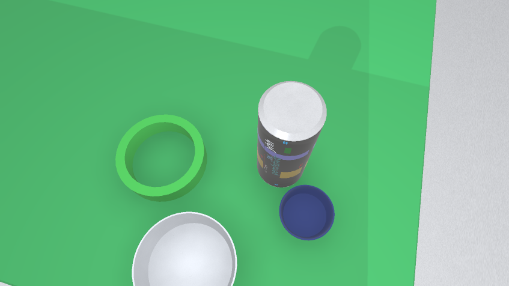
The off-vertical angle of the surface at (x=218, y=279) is 90 deg.
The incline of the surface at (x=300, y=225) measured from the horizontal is 0 deg.
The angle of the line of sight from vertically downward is 24 deg.
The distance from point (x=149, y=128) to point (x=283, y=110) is 18.9 cm.
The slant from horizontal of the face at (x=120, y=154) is 0 deg.
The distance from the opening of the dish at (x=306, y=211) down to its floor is 1.5 cm.
